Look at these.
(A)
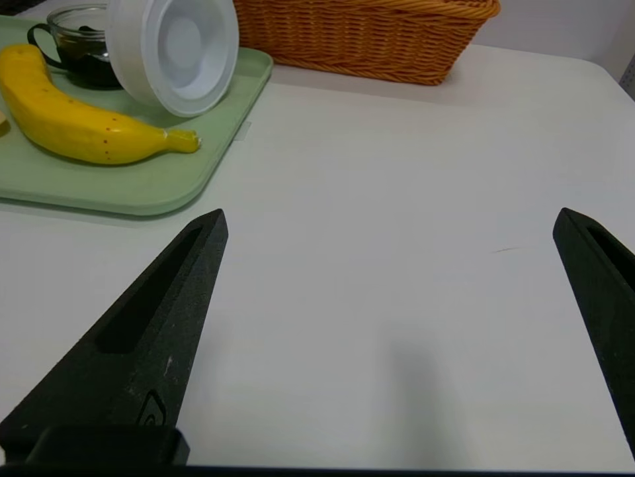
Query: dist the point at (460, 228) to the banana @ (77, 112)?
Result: Around 25.9 cm.
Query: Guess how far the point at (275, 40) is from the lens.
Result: Close to 43.9 cm.
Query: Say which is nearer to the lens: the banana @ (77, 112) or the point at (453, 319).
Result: The nearer one is the point at (453, 319).
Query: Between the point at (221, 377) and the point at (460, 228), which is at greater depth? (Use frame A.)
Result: The point at (460, 228), by depth.
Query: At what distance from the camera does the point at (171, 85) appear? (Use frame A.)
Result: 31.7 cm from the camera.
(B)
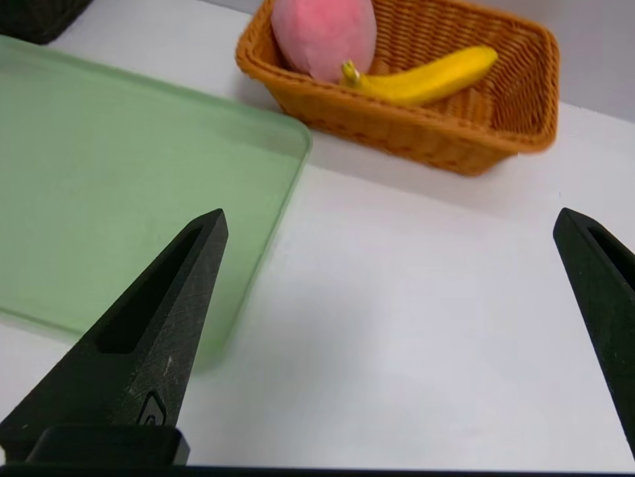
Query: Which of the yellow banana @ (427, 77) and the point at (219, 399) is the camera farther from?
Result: The yellow banana @ (427, 77) is deeper.
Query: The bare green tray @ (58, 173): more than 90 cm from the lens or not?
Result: No.
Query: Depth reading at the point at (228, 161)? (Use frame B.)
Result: 43.0 cm.
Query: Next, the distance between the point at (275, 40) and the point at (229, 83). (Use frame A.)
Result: Looks like 7.6 cm.
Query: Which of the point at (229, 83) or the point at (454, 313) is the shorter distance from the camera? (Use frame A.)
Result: The point at (454, 313) is closer.
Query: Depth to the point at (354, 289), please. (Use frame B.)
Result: Close to 37.1 cm.
